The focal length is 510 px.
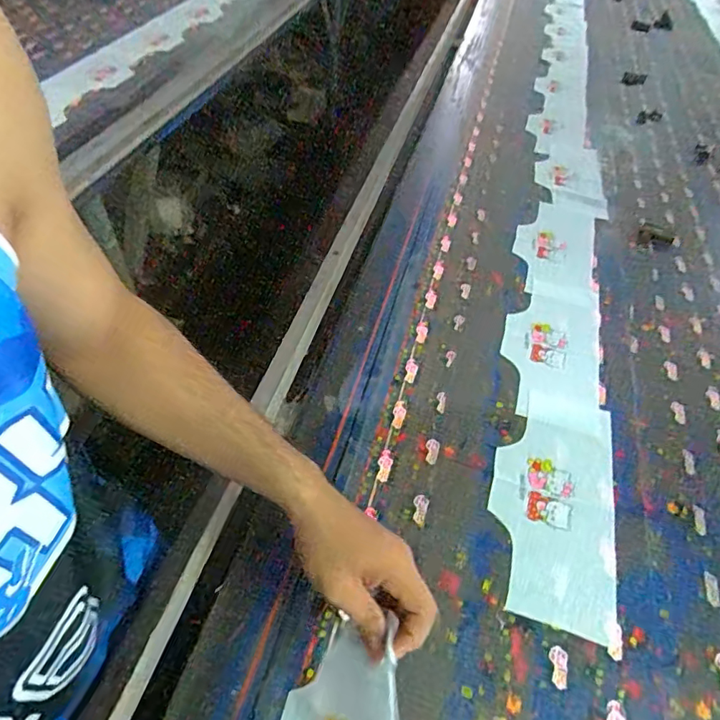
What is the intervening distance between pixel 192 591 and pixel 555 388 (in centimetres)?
50.8

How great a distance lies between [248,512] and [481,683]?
0.860 feet

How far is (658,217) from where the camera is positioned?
1024 mm

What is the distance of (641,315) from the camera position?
0.81m

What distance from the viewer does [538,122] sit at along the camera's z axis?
1.26 metres

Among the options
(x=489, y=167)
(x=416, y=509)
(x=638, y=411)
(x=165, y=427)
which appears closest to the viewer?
(x=165, y=427)

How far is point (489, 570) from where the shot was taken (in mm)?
523

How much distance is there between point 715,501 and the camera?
1.949ft

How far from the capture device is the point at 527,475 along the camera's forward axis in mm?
598

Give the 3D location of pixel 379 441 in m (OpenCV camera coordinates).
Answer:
(0.024, 0.100, 0.622)

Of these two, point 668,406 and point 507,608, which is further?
point 668,406

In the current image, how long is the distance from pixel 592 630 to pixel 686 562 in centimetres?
14.3

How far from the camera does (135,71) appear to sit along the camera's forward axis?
1288 millimetres

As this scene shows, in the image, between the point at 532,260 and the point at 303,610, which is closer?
the point at 303,610

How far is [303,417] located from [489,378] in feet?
0.86

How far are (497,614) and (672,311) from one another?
1.964ft

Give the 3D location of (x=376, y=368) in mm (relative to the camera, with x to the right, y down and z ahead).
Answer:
(22, 11, 702)

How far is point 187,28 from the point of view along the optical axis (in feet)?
4.94

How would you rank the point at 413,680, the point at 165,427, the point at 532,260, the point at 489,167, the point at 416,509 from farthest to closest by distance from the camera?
1. the point at 489,167
2. the point at 532,260
3. the point at 416,509
4. the point at 413,680
5. the point at 165,427

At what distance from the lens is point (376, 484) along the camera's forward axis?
585 millimetres

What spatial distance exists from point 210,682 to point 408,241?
28.59 inches

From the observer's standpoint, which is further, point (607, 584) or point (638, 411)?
point (638, 411)

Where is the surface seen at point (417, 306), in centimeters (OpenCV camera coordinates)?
(9.0, -8.3, 79.1)
